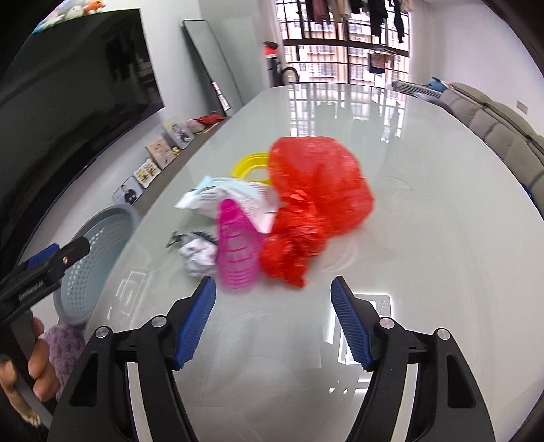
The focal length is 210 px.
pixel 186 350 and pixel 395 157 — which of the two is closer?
pixel 186 350

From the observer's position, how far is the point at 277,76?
7.817 feet

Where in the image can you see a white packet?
[233, 194]

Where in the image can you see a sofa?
[503,129]

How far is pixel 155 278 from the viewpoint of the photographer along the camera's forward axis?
0.630ft

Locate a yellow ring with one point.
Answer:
(252,165)

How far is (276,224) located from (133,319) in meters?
0.17

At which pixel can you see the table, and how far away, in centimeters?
[425,238], 18.3 centimeters

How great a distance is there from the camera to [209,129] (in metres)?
1.44

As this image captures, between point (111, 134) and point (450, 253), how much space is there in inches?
48.44

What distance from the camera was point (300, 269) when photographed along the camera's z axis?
0.516 feet

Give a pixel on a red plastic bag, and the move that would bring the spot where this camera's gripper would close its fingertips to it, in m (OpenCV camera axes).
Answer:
[316, 201], offset (0.034, -0.061, 0.037)

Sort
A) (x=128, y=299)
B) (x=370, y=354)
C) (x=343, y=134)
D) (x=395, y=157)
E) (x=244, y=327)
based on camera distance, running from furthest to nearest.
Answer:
(x=343, y=134)
(x=395, y=157)
(x=128, y=299)
(x=244, y=327)
(x=370, y=354)

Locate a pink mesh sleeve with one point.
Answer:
[236,248]

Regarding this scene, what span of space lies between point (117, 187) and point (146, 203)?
0.24 m

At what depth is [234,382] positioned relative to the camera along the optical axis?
0.406 feet

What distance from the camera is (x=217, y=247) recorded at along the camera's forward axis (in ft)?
0.57

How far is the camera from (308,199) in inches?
6.55

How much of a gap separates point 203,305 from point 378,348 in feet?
0.26

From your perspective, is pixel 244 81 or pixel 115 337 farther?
pixel 244 81

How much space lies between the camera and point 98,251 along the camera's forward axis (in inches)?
14.12

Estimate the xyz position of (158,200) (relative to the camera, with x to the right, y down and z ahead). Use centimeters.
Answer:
(-17.5, -4.8, 28.6)

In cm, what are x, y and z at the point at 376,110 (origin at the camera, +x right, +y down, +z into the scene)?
(29.6, -34.6, 46.8)
